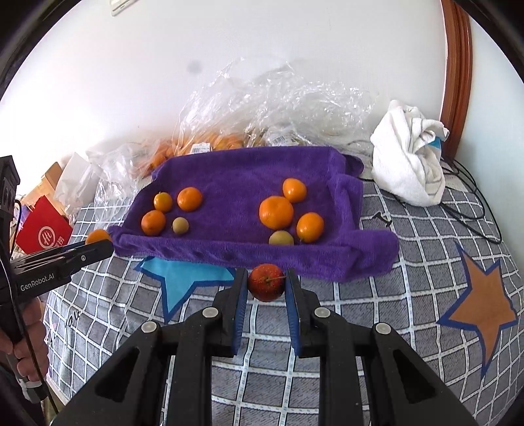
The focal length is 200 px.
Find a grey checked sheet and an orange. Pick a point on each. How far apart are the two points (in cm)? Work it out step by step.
Grey checked sheet: at (262, 386), depth ≈ 14.3 cm
Orange: at (275, 212), depth ≈ 23.9 cm
Gap across the image ≈ 16.7 cm
Depth gap = 23.9 − 14.3 = 9.6 cm
Distance = √(gap across the image² + depth gap²) = √(16.7² + 9.6²) = 19.3 cm
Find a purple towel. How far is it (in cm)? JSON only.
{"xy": [226, 234], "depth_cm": 26.6}
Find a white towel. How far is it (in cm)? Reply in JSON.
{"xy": [406, 166], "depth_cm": 22.5}
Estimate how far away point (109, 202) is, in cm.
36.3
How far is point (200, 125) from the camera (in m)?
0.407
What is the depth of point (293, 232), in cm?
24.9
